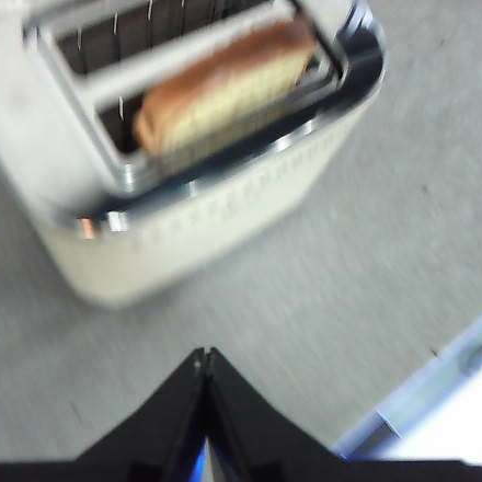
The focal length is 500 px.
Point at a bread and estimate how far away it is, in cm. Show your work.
Location: (259, 66)
Edge pixels: (136, 136), (313, 37)
Size in the image = √((313 - 136)² + (136 - 37)²) = 203 px
Physical size ≈ 10.8 cm
Distance from the camera = focal length · physical size / size in the image = 500 · 10.8 / 203 = 26.6 cm
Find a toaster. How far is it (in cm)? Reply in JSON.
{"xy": [127, 219], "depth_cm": 26.5}
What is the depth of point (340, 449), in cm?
41.8
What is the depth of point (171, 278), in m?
0.441
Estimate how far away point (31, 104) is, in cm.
27.7
